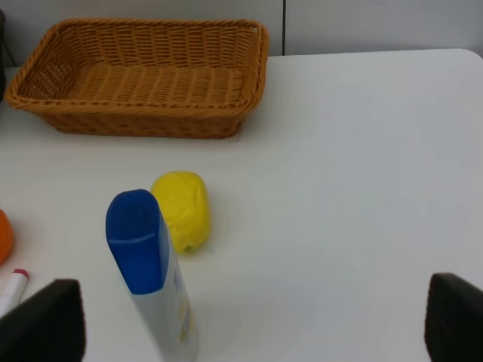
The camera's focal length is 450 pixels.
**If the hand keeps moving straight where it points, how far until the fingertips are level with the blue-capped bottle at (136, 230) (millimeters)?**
121 mm

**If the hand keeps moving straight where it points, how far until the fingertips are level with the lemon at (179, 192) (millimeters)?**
292 mm

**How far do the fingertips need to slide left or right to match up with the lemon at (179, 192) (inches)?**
left: 2.4 in

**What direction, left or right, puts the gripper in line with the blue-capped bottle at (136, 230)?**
left

